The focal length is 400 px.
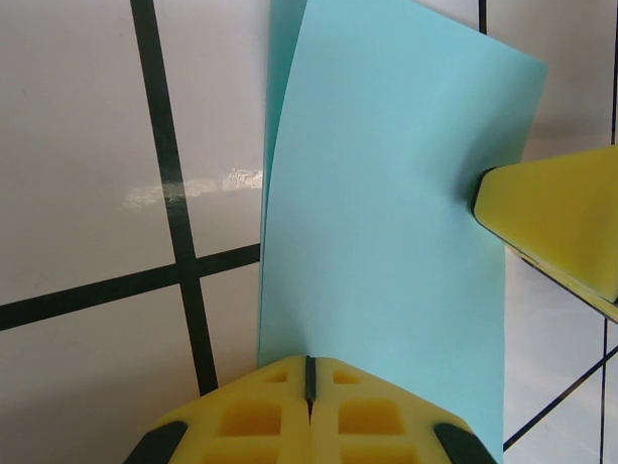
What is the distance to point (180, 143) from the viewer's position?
7.4cm

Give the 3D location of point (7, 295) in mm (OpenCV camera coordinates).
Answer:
(-47, 10, 62)

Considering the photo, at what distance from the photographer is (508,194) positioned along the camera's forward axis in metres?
0.10

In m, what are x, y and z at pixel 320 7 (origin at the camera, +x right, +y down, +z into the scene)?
(0.002, -0.050, 0.088)

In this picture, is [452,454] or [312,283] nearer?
[452,454]

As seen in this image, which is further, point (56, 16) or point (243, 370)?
point (243, 370)

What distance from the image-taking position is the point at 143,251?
0.07 m

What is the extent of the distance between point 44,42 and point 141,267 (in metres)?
0.04

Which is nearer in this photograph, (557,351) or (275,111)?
(275,111)

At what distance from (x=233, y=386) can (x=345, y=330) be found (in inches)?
1.40

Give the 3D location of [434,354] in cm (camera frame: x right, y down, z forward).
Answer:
(3.9, 3.8, 12.4)

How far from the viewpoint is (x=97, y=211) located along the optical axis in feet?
0.22

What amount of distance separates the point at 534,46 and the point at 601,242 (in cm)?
8.8

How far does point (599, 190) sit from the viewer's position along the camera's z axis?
0.08 m

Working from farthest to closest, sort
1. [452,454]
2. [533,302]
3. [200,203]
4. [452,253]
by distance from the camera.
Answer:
[533,302] > [452,253] > [200,203] > [452,454]

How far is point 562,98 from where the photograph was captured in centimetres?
15.3

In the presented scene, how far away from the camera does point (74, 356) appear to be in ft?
0.22

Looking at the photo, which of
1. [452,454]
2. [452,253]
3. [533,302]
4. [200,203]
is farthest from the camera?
[533,302]

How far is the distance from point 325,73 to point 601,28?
146 millimetres

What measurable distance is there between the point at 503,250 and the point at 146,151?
0.12 metres

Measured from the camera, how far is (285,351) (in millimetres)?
92

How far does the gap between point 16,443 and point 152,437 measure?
24 millimetres

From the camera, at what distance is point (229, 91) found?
78 mm
